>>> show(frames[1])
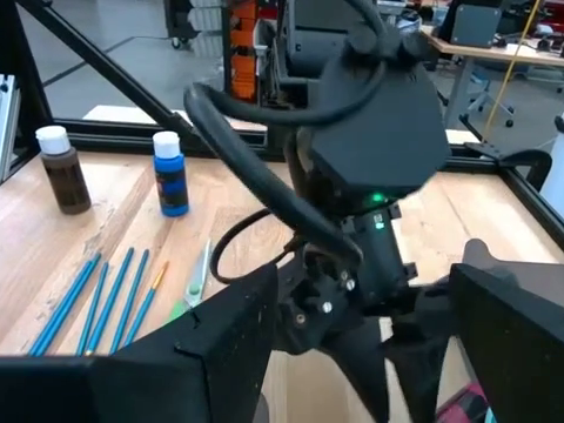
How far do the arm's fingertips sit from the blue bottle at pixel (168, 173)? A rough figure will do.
Around 374 millimeters, I'd say.
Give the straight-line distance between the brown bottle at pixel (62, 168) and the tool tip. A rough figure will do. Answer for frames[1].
About 431 millimeters from the brown bottle at pixel (62, 168).
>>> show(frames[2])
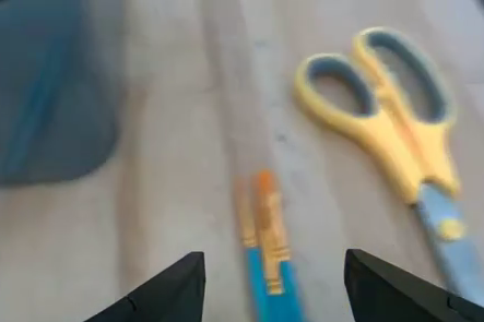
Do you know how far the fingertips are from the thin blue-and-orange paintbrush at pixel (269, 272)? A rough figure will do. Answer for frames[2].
approx 31 millimeters
